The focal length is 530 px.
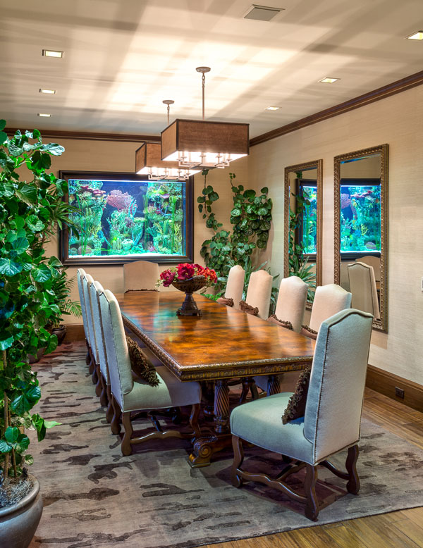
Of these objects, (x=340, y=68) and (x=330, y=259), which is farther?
(x=330, y=259)

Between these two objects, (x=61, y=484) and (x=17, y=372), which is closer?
(x=17, y=372)

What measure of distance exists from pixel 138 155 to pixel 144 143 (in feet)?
1.28

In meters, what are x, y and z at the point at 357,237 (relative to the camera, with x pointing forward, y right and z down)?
(5.18, 1.43, -0.36)

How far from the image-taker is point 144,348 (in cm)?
462

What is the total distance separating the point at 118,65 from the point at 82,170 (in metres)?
3.20

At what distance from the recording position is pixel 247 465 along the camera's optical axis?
327 cm

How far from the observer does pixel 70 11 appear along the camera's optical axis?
3.07 m

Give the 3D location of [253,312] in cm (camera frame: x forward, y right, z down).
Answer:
(475, 38, 35)

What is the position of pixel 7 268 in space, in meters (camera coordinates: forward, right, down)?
(1.88, -0.73, -0.02)

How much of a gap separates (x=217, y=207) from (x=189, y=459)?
494 centimetres

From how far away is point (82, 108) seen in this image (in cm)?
561

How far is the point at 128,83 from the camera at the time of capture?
4.61 m

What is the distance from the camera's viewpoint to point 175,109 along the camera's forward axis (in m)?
5.73

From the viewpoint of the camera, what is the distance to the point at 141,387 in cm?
334

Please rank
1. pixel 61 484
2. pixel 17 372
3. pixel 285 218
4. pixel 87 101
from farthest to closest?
pixel 285 218, pixel 87 101, pixel 61 484, pixel 17 372

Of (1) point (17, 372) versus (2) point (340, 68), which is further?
(2) point (340, 68)

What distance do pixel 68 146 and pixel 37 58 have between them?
317 centimetres

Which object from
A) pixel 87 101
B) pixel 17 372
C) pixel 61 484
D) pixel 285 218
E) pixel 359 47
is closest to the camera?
pixel 17 372

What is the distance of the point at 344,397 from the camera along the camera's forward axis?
2.58 meters

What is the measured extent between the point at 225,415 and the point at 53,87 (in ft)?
10.8

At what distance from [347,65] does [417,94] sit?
2.37 ft

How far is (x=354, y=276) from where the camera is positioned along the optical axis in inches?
206
